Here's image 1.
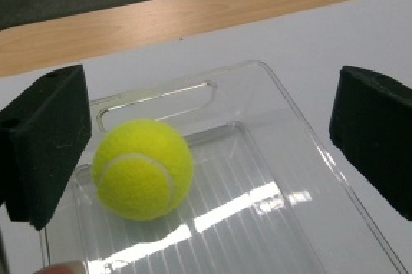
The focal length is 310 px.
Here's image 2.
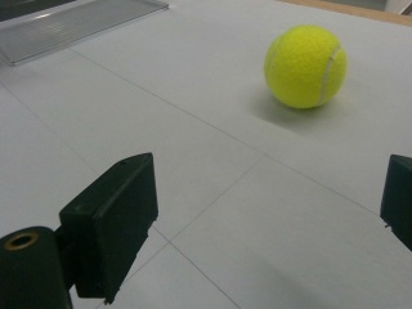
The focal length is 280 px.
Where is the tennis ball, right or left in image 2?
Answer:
right
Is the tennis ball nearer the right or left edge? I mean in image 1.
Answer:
left
